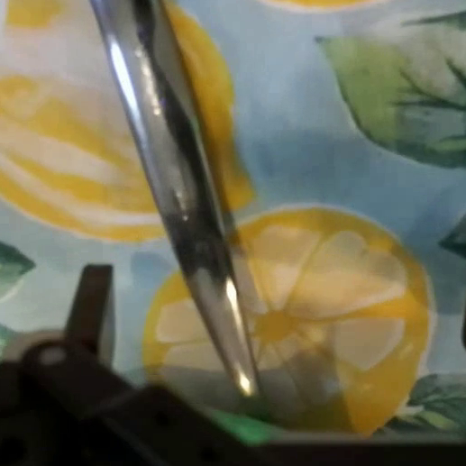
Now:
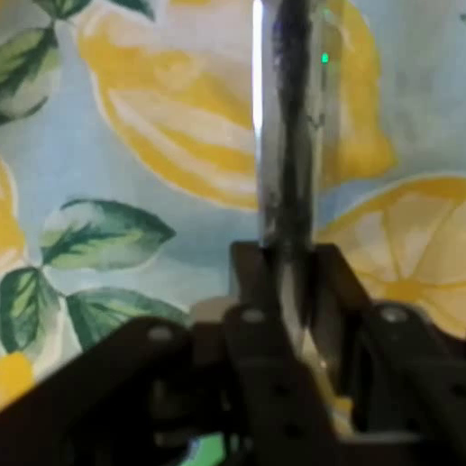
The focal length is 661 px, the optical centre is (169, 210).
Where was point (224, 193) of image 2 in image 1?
[85, 223]
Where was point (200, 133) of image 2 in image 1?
[53, 163]
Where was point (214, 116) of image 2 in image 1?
[65, 144]
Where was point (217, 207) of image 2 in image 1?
[79, 238]
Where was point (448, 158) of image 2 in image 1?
[312, 190]
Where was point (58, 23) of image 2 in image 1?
out of view
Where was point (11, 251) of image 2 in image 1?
out of view
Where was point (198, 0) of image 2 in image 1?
[35, 22]
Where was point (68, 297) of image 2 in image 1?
out of view
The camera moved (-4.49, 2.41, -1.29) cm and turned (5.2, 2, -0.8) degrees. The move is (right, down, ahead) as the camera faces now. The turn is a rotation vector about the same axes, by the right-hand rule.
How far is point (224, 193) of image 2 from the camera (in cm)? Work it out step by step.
In image 1: (85, 223)
Lens distortion: small
With the camera's turn undone = (85, 223) rotated by (-5.2, -2, 0.8) degrees = (60, 282)
Disparity in x = 60 - 224 = -164 px
Pixels from centre = 60 - 169 = -109 px
Depth = (focal length * move right - pixels from centre * move ahead) / disparity = (661 * (-4.49) - (-109) * (-1.29)) / (-164) = (-2967.89 - 140.61) / (-164) = -3108.5 / (-164) = 19.0 cm
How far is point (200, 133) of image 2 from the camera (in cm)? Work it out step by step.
In image 1: (53, 163)
Lens distortion: small
With the camera's turn undone = (53, 163) rotated by (-5.2, -2, 0.8) degrees = (30, 221)
Disparity in x = 30 - 200 = -170 px
Pixels from centre = 30 - 169 = -139 px
Depth = (focal length * move right - pixels from centre * move ahead) / disparity = (661 * (-4.49) - (-139) * (-1.29)) / (-170) = (-2967.89 - 179.31) / (-170) = -3147.2 / (-170) = 18.5 cm
